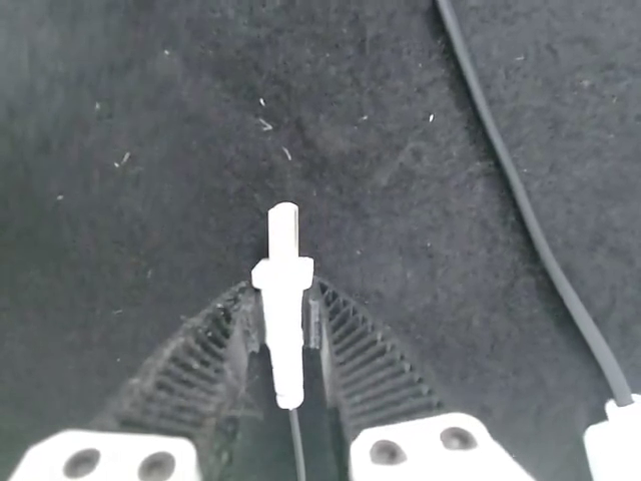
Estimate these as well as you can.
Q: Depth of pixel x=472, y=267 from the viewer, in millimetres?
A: 131
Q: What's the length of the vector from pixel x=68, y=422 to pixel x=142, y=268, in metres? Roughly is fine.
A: 0.05
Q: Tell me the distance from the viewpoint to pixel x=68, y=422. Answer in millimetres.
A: 130
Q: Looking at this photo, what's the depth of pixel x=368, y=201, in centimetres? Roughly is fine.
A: 13
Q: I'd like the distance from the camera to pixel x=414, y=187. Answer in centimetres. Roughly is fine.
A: 13
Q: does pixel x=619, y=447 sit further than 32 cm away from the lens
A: no
